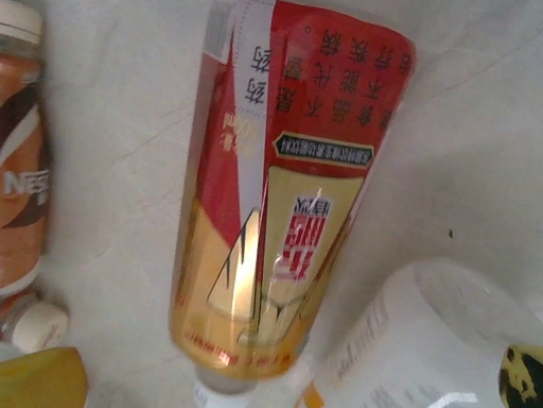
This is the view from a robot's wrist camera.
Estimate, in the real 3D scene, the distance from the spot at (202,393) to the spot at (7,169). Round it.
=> 0.16 meters.
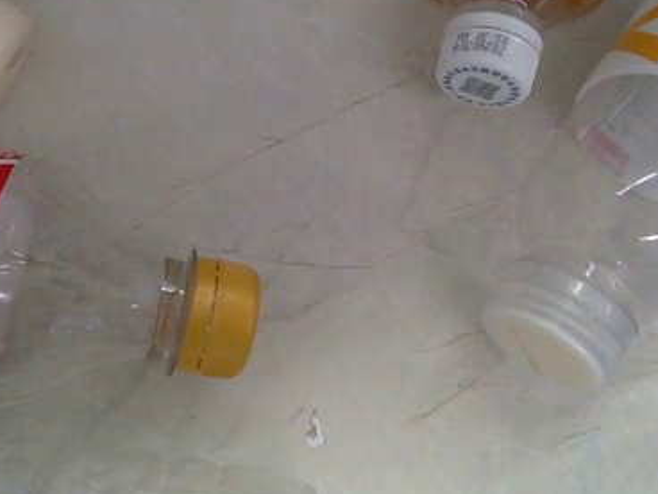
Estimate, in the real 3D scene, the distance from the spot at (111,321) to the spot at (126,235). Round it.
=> 0.05 meters.
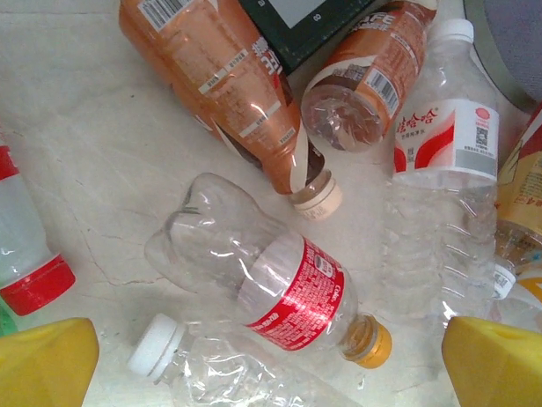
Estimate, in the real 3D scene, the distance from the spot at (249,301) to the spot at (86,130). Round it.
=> 0.13 meters.
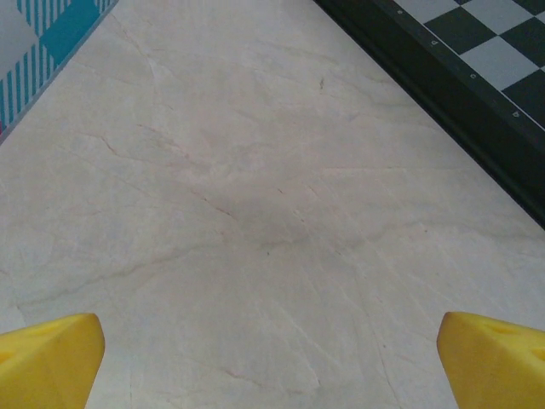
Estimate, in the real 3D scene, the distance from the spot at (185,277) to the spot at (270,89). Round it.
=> 0.17 meters.
